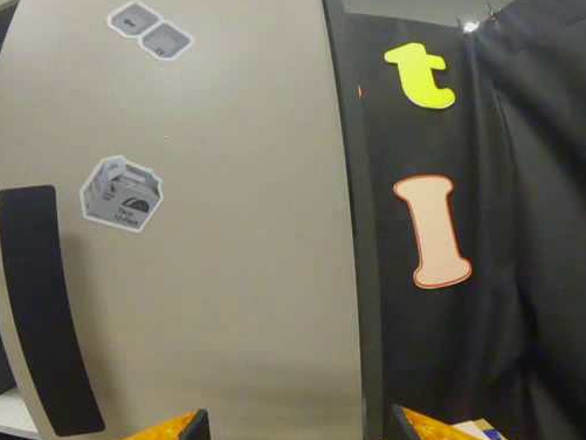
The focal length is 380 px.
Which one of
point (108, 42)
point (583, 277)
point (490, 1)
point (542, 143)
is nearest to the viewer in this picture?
point (108, 42)

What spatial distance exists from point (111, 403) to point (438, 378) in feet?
2.73

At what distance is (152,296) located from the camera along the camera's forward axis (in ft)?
0.83

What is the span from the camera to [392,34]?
1.03 m

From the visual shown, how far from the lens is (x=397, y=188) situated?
35.27 inches

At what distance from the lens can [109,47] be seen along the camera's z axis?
24.8 centimetres

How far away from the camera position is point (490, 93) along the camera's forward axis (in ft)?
3.30

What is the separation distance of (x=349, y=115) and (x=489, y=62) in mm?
1056

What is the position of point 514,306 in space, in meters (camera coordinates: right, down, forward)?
(0.593, 0.246, 0.842)

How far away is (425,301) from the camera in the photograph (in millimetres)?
840

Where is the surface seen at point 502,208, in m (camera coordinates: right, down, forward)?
(0.588, -0.049, 0.929)

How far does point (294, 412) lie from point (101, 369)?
164 mm

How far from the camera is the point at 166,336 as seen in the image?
0.830 ft

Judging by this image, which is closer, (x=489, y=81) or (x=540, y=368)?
(x=540, y=368)

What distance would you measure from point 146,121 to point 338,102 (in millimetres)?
150

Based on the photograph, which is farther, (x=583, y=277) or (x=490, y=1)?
(x=490, y=1)

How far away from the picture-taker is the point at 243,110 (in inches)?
10.58

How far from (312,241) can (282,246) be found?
23 mm

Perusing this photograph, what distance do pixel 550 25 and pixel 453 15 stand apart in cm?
56.9

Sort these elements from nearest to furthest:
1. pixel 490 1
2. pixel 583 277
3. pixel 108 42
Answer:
pixel 108 42 → pixel 583 277 → pixel 490 1

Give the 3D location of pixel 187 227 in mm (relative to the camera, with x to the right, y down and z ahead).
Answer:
(-75, 5, 259)

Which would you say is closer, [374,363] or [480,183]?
[374,363]

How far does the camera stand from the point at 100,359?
0.24 meters
